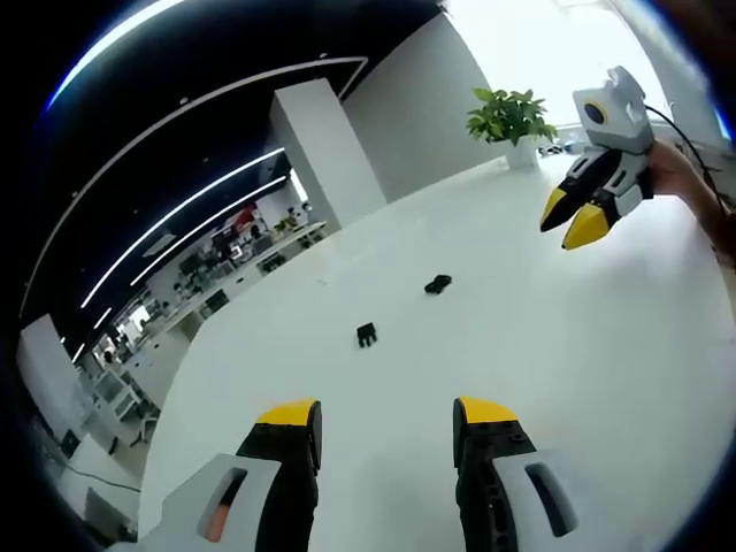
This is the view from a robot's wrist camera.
Looking at the potted plant at pixel <511, 119> and point <533, 266>, the one further back is the potted plant at pixel <511, 119>.
Between point <381, 197> and point <324, 366>, the one that lies farther from the camera is point <381, 197>.
The camera's distance to point <473, 308> comes out to 20 centimetres.
A straight line from the potted plant at pixel <511, 119> to point <513, 244> would be 78 centimetres long.
In the real scene, point <381, 197> and point <324, 366> are separated by 277 centimetres, point to point.
Looking at point <292, 432> and point <332, 327>, what sits nearer the lens is point <292, 432>.
The camera is separated from point <513, 244> by 26 centimetres.
